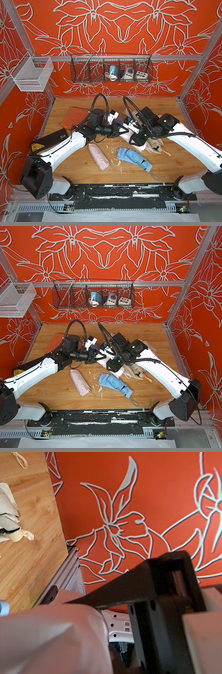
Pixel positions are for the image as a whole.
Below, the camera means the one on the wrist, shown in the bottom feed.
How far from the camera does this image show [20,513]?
380 mm

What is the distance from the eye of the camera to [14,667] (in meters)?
0.063

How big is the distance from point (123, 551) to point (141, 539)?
0.072m

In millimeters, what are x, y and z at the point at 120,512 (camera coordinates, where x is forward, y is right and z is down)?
(670, 26, -155)

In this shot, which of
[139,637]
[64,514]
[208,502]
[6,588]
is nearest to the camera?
[139,637]

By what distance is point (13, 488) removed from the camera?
0.394 m

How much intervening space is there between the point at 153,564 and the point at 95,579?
2.230 ft

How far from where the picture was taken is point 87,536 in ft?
2.382

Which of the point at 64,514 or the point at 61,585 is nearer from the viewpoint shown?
the point at 61,585

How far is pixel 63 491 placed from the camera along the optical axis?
66.1 centimetres

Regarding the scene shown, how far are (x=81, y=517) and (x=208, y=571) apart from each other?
42.9cm

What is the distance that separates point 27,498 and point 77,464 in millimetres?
243

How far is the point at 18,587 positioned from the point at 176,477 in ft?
1.642

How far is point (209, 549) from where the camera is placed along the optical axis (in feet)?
2.246

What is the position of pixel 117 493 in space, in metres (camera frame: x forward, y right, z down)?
(0.641, 0.018, -0.207)

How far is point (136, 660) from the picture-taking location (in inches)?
16.44

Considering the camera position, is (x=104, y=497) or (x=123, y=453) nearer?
(x=123, y=453)

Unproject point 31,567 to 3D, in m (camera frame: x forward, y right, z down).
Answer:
(0.461, -0.190, 0.011)

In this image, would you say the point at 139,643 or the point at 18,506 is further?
the point at 18,506

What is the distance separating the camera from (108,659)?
78 millimetres

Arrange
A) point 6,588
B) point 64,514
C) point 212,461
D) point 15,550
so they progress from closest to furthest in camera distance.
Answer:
point 6,588, point 15,550, point 212,461, point 64,514

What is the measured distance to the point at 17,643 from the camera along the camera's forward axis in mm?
64

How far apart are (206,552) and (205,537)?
44 millimetres
